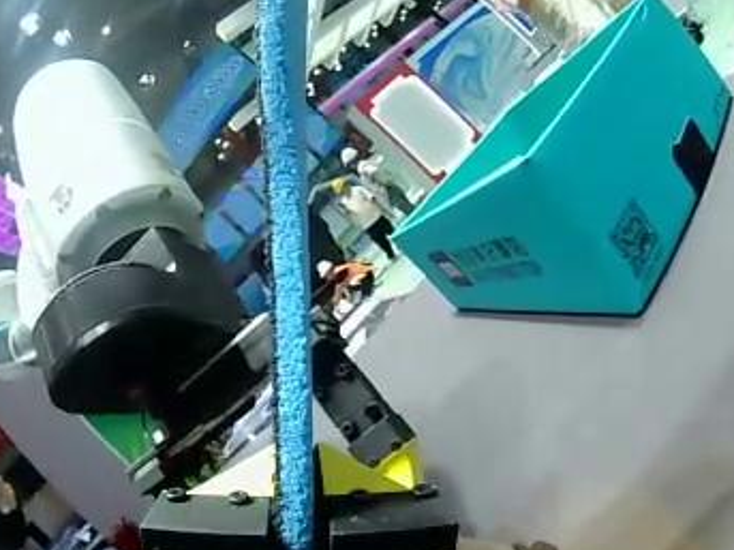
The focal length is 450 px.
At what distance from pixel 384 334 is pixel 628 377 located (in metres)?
0.643

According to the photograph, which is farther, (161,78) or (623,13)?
(161,78)

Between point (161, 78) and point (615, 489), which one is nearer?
point (615, 489)

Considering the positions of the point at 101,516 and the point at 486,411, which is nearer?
the point at 486,411

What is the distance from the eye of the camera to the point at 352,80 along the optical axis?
27.210 feet

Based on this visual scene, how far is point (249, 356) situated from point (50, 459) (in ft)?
17.132

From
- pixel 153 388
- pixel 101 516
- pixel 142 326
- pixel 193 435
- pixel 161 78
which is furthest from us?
pixel 161 78

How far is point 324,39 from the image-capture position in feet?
26.655

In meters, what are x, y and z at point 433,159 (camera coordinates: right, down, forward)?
(1.226, -2.070, 7.971)

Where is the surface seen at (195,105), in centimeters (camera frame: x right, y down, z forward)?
(-293.8, -302.3, 722.0)

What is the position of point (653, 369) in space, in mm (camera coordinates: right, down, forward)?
(179, 55, 235)

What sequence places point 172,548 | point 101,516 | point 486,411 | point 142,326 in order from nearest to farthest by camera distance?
point 172,548 < point 142,326 < point 486,411 < point 101,516

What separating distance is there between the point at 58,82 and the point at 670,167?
468 millimetres

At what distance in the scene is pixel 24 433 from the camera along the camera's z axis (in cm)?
369.8

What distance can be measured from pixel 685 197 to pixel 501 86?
823.6 centimetres

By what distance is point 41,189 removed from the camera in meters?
0.211

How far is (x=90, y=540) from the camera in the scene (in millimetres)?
3841

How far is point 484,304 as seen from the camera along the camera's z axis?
1.746 ft

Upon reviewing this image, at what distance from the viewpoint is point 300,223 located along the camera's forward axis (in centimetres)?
7.6

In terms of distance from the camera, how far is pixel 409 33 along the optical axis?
823.6 cm

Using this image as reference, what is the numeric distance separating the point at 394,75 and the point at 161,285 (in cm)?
872.8

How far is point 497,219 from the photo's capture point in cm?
35.1

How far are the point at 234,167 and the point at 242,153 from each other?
0.313 meters
